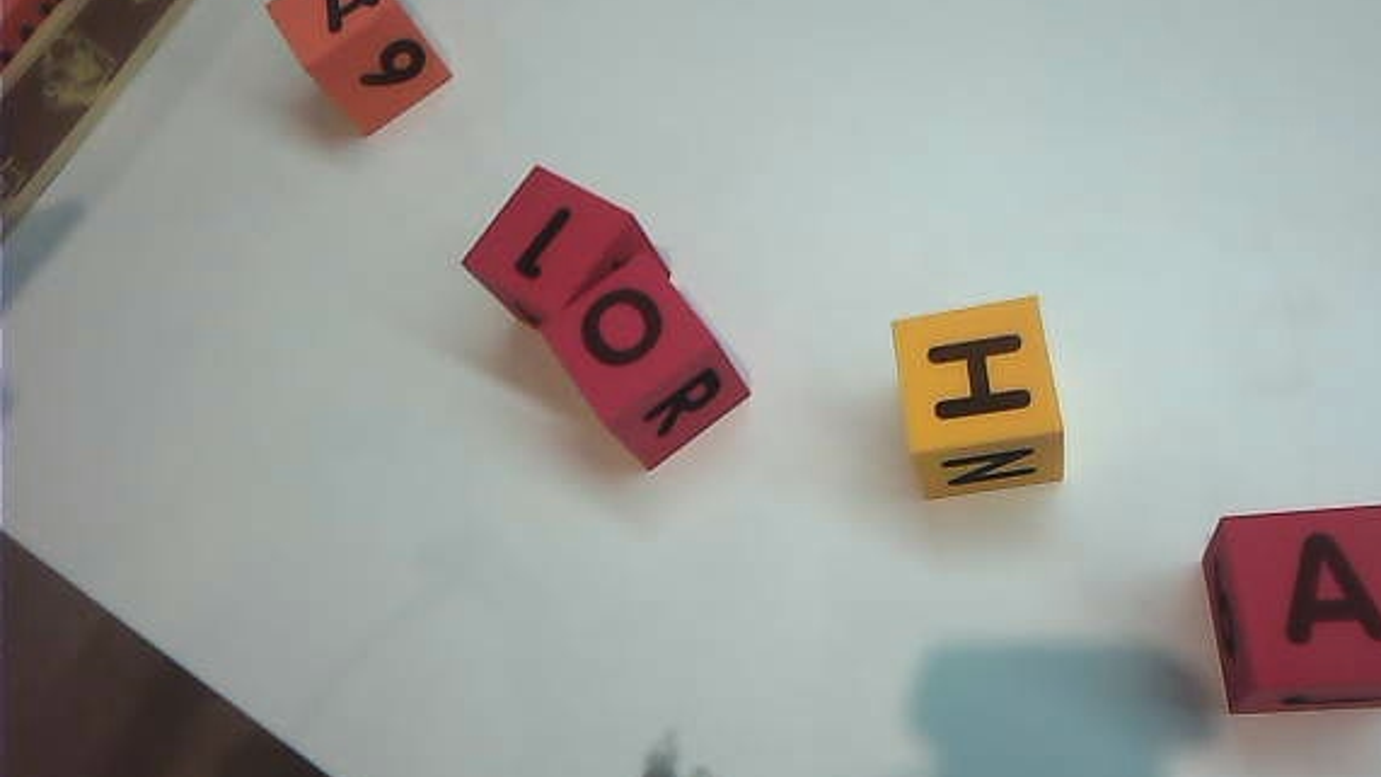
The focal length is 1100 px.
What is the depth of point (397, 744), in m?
0.41
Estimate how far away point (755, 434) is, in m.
0.42
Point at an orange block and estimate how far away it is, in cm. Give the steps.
Location: (342, 18)
Opposite edges: (313, 75), (402, 9)
Size in the image = √((402 − 313)² + (75 − 9)²) = 111 px
Physical size ≈ 4.9 cm
Depth = focal length × physical size ÷ size in the image = 1100 × 4.9 ÷ 111 = 48.6 cm
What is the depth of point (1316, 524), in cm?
31.9
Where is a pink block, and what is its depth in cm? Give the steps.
Location: (642, 357)
Opposite edges: (590, 287), (698, 433)
Size in the image = √((698 − 590)² + (433 − 287)²) = 182 px
Physical size ≈ 6.9 cm
Depth = focal length × physical size ÷ size in the image = 1100 × 6.9 ÷ 182 = 41.7 cm
